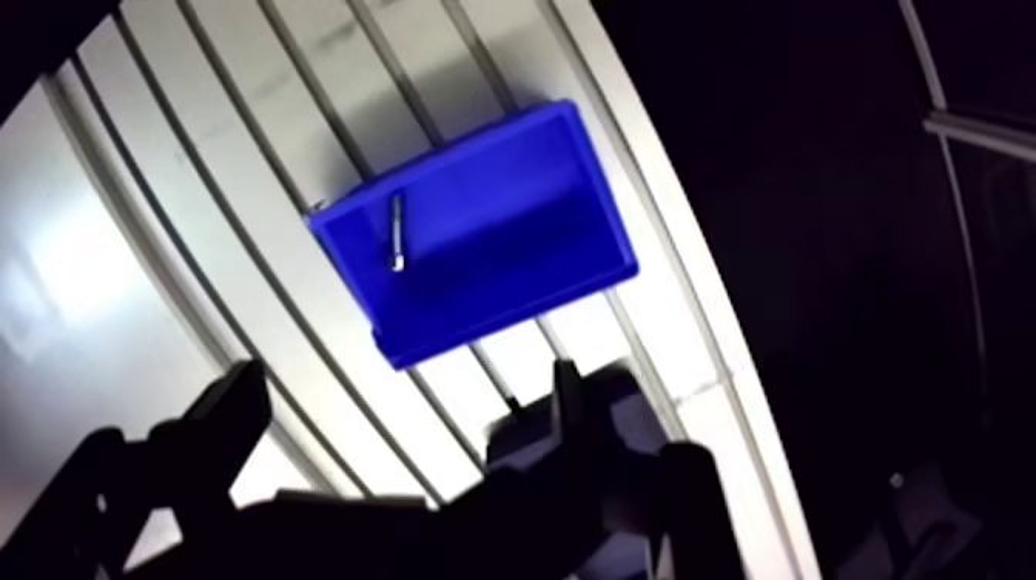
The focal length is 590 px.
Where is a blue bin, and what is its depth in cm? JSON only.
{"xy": [515, 242], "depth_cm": 37.9}
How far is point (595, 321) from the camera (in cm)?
40.7
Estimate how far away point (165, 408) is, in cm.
41.9
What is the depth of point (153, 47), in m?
0.321
